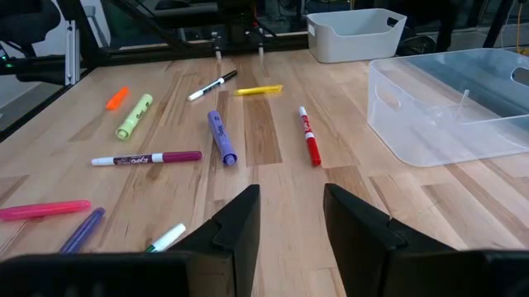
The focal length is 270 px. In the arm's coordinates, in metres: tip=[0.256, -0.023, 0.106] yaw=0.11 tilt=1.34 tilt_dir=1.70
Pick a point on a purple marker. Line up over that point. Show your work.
Purple marker: pixel (217, 128)
Where the gripper would land: below the image
Error right in the image ≈ -0.088 m
Error up in the image ≈ 0.234 m
Image right, in the arm's axes = (cos(yaw), sin(yaw)) = (cos(0.11), sin(0.11)) = (0.994, 0.110)
Image up, in the arm's axes = (-sin(yaw), cos(yaw)) = (-0.110, 0.994)
Move = error right × image right + error up × image up = -0.088 × (0.994, 0.110) + 0.234 × (-0.110, 0.994) = (-0.113, 0.223) m
Target = tip + move = (0.256, -0.023) + (-0.113, 0.223) = (0.143, 0.200) m
Length of the move = √((-0.113)² + 0.223²) = 0.250 m
Lined up before moving (within 0.02 m)? 0.250 ≥ 0.02, so no
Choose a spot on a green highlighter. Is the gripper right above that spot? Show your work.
Green highlighter: pixel (124, 131)
Where the gripper would land: below the image
Error right in the image ≈ -0.225 m
Error up in the image ≈ 0.244 m
Image right, in the arm's axes = (cos(yaw), sin(yaw)) = (cos(0.11), sin(0.11)) = (0.994, 0.110)
Image up, in the arm's axes = (-sin(yaw), cos(yaw)) = (-0.110, 0.994)
Move = error right × image right + error up × image up = -0.225 × (0.994, 0.110) + 0.244 × (-0.110, 0.994) = (-0.250, 0.218) m
Target = tip + move = (0.256, -0.023) + (-0.250, 0.218) = (0.006, 0.195) m
Length of the move = √((-0.250)² + 0.218²) = 0.332 m
Lined up (within 0.02 m)? 0.332 ≥ 0.02, so no
